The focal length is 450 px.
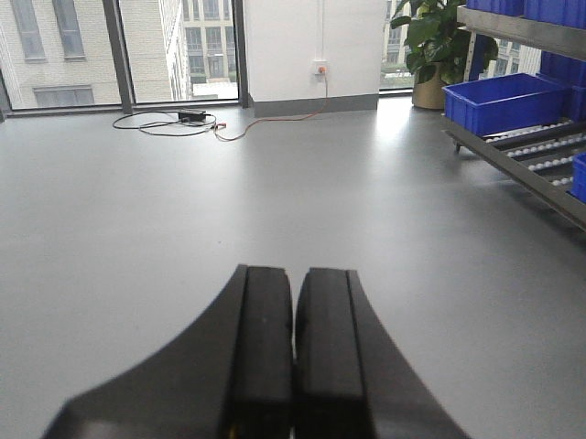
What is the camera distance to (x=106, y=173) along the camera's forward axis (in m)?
2.386

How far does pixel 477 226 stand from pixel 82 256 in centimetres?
154.1

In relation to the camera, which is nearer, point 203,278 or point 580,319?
point 580,319

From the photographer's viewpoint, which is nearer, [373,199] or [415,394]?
[415,394]

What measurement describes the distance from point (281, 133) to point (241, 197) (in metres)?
0.831

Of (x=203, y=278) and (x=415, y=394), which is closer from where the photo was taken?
(x=415, y=394)

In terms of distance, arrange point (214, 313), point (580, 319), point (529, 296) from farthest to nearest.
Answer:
point (529, 296), point (580, 319), point (214, 313)

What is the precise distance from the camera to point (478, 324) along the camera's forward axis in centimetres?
137.0

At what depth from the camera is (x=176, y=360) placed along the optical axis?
0.289 ft

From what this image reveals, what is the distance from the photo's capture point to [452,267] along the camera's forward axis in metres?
1.604

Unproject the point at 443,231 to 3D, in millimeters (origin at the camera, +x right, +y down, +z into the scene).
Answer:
(627, 122, 1754)

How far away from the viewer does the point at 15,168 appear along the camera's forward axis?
2704mm

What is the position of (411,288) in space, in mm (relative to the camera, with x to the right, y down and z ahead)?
(436, 296, 1518)

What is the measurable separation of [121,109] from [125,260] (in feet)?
6.697

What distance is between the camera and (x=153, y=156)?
8.335ft

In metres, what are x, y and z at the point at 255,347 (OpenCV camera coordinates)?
(-0.006, 0.032, 0.099)

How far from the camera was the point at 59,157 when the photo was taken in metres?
2.707

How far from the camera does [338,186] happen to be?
212.2 cm

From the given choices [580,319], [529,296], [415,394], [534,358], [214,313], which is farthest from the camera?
[529,296]

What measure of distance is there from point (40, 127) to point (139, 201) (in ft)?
5.804

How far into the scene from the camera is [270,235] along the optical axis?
1.741m

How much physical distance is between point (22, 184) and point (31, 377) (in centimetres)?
149.2

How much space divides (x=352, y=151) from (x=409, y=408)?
2.426 meters
